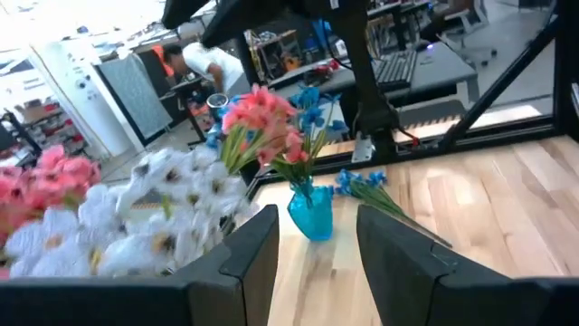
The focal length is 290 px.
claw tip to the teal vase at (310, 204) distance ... 44 cm
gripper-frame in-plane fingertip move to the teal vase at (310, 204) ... right: 2 cm and down: 20 cm
